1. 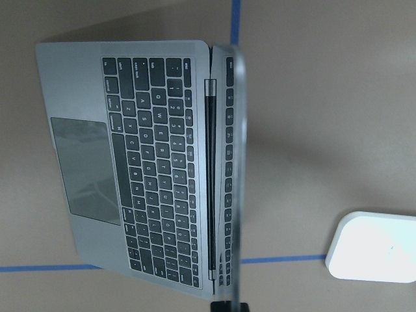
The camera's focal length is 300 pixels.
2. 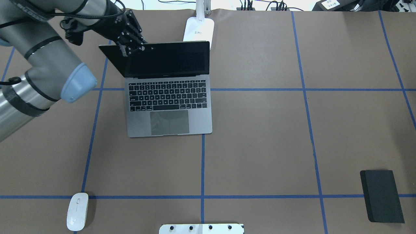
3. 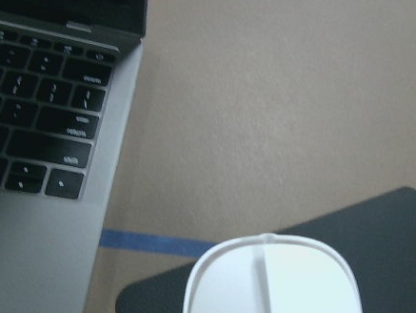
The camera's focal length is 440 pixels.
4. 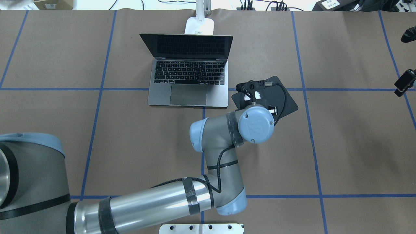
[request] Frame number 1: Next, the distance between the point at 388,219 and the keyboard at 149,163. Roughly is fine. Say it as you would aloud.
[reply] Three hundred sixty-six millimetres
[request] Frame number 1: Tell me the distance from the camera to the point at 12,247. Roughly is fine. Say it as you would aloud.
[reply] Four hundred twenty-seven millimetres
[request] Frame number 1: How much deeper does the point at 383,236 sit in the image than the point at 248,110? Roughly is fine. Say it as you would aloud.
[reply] Eighty-three millimetres
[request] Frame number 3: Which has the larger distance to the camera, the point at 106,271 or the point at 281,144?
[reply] The point at 281,144
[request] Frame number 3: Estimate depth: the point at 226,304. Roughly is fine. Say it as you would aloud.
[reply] One hundred sixty-one millimetres
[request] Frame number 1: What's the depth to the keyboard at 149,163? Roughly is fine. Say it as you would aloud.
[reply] Three hundred thirty-seven millimetres
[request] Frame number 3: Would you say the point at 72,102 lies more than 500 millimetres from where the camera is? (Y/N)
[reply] N
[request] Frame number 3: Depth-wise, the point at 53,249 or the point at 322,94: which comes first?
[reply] The point at 53,249
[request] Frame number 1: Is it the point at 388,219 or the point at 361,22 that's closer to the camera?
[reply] The point at 361,22
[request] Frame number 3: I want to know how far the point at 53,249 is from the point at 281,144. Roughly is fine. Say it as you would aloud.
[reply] One hundred forty-nine millimetres
